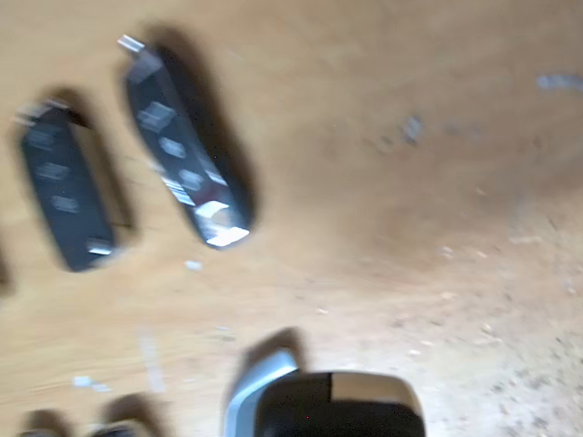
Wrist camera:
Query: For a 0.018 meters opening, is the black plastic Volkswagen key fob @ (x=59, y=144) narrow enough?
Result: No
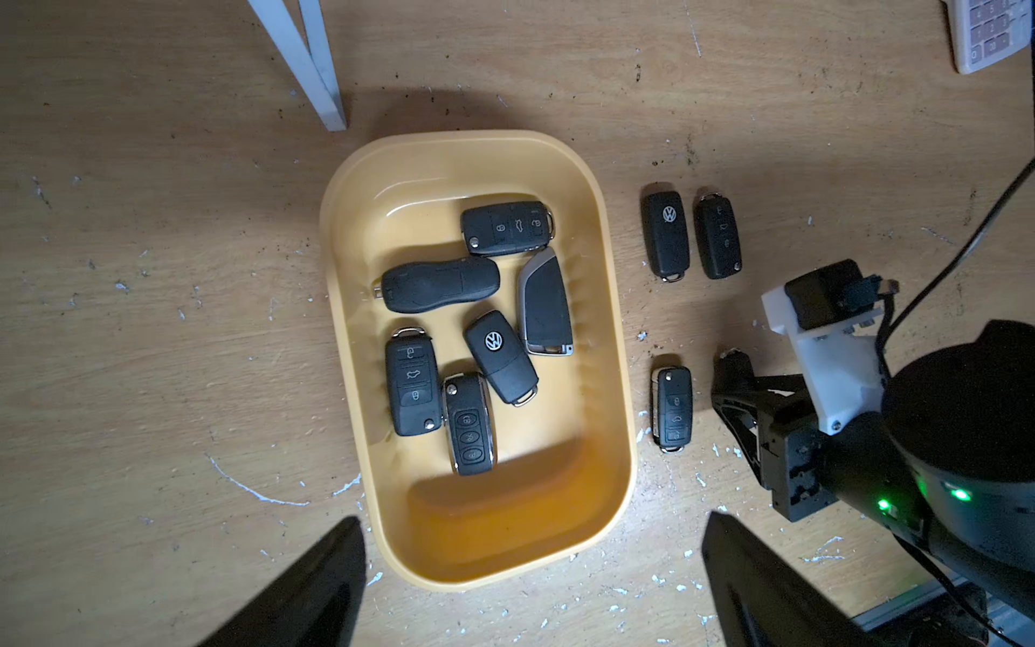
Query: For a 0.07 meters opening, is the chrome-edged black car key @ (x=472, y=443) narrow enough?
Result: Yes
